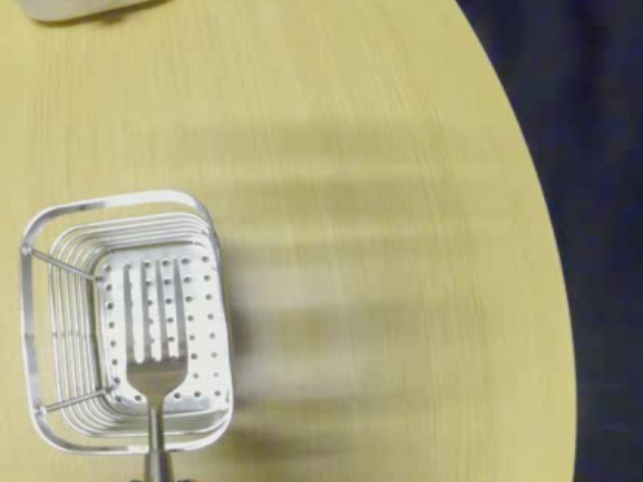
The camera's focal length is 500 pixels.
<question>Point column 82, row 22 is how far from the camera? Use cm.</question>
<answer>about 31.0 cm</answer>
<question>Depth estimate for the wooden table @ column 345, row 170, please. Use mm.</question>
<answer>about 307 mm</answer>
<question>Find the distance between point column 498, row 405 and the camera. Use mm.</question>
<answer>about 285 mm</answer>
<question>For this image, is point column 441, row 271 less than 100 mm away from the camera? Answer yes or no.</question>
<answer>no</answer>
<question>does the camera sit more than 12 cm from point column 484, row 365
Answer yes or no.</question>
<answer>yes</answer>
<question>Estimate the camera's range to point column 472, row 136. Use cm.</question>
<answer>about 33.0 cm</answer>
